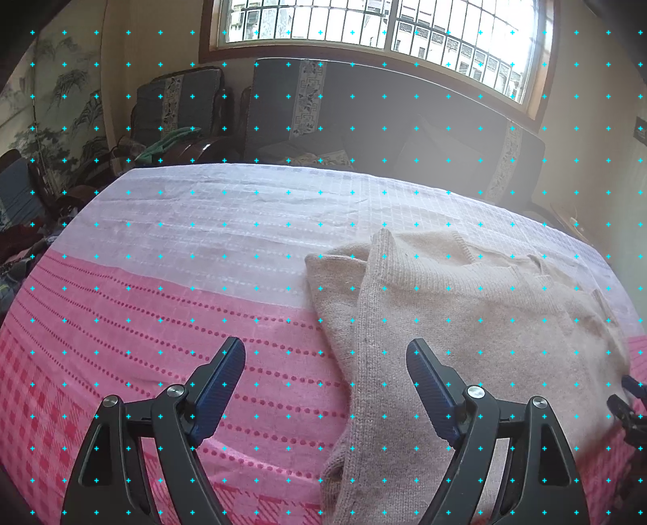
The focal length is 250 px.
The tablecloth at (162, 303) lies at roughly 170 millimetres from the camera.
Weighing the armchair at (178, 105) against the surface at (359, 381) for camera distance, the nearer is the surface at (359, 381).
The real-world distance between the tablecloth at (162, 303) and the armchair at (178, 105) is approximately 1295 millimetres.
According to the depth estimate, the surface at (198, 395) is 67 millimetres from the camera.
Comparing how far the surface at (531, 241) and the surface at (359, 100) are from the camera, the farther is the surface at (359, 100).
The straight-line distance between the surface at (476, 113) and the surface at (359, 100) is 566 millimetres.
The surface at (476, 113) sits 828 millimetres from the camera.
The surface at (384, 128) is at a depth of 944 millimetres.
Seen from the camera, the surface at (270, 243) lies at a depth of 235 millimetres.
